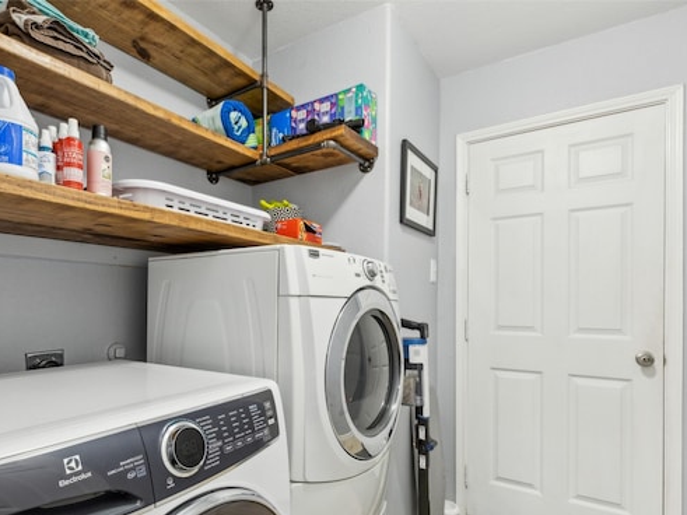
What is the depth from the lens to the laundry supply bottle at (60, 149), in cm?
106.8
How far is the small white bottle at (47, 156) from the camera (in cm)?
101.6
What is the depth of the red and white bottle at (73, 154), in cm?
105.1
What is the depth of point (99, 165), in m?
1.11
